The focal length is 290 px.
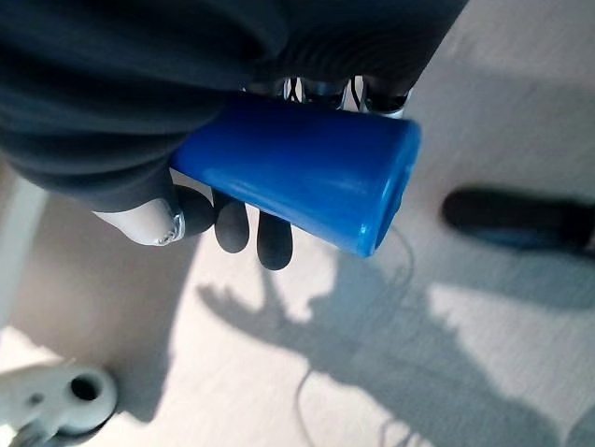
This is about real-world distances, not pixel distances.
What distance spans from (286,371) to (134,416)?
0.253 meters

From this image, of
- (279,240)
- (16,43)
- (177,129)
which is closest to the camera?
(16,43)

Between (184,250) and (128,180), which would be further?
(184,250)

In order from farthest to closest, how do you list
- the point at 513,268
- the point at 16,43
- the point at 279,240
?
the point at 513,268, the point at 279,240, the point at 16,43

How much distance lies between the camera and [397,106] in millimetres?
107

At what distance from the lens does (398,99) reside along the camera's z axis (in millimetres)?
103

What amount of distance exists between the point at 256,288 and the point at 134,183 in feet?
1.113

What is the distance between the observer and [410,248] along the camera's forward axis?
39.3 centimetres

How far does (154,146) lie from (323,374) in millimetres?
377

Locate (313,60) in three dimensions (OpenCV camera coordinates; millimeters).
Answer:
(4, -42, 79)

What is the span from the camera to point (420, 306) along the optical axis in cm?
37.9

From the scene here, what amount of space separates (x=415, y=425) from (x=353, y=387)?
83 mm

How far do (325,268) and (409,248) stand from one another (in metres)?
0.112

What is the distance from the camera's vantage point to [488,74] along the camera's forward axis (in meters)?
0.404

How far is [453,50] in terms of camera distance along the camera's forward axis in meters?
0.415

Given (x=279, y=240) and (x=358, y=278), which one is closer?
(x=279, y=240)

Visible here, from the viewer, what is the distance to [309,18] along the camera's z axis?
0.067m

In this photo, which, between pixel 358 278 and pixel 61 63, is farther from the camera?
pixel 358 278

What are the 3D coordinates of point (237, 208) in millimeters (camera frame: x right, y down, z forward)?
(-23, -6, 112)

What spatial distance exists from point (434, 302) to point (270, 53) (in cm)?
38.6

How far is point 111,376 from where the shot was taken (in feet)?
1.412

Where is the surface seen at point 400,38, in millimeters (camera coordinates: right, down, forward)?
(25, -45, 76)

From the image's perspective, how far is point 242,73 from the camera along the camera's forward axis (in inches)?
2.60
